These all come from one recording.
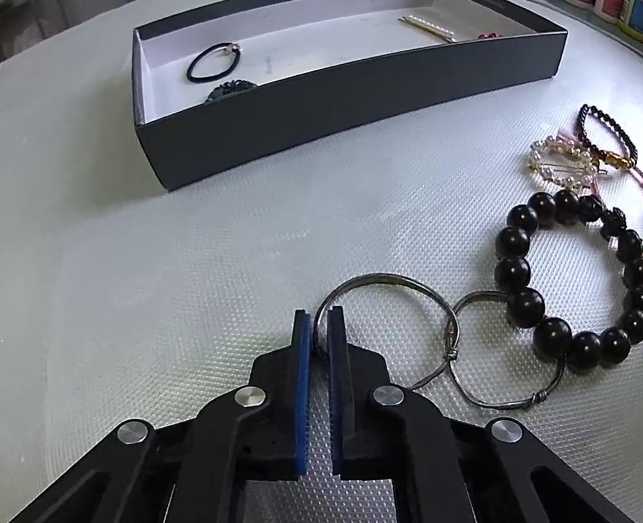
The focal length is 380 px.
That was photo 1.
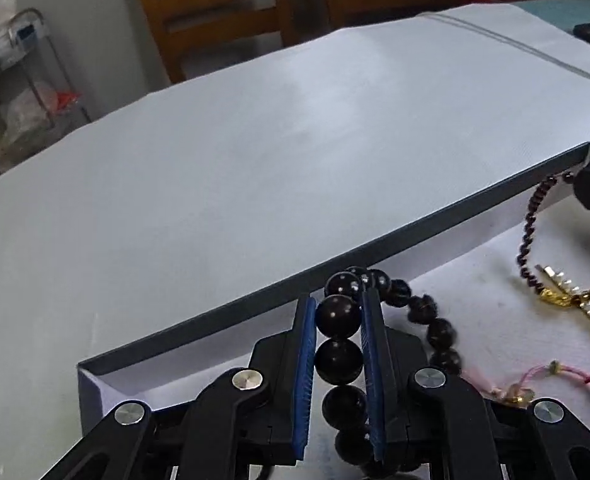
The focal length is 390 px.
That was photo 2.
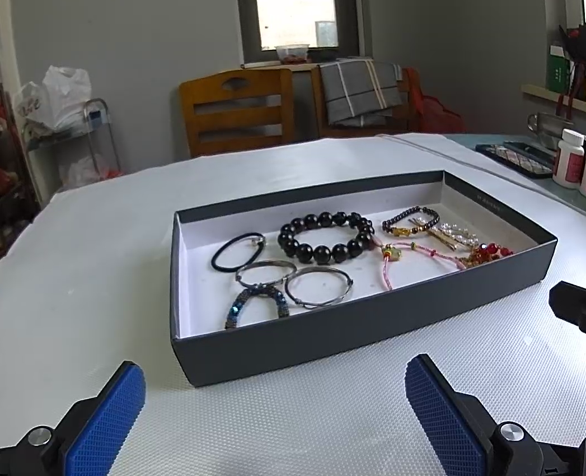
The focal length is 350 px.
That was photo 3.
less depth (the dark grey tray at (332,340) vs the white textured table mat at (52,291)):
dark grey tray
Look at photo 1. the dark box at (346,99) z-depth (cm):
17.8
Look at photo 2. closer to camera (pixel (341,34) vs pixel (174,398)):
pixel (174,398)
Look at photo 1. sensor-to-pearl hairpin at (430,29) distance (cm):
26.5
